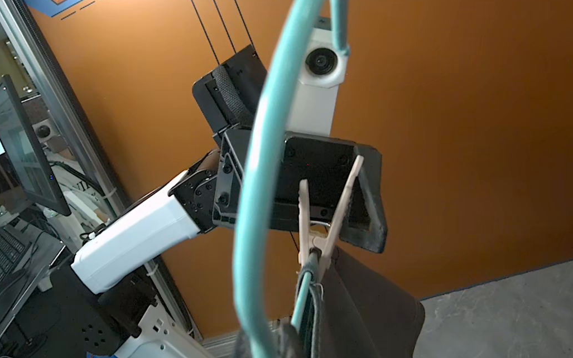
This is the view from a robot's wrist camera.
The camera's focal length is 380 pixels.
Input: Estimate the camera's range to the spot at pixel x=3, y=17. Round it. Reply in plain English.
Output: The spot at pixel x=3, y=17 appears at a camera distance of 64 cm.
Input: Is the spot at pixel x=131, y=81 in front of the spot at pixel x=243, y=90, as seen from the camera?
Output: No
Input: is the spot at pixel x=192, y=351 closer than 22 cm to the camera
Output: No
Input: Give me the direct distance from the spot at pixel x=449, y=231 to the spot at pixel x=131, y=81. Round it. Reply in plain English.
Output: The distance of the spot at pixel x=449, y=231 from the spot at pixel x=131, y=81 is about 68 cm.
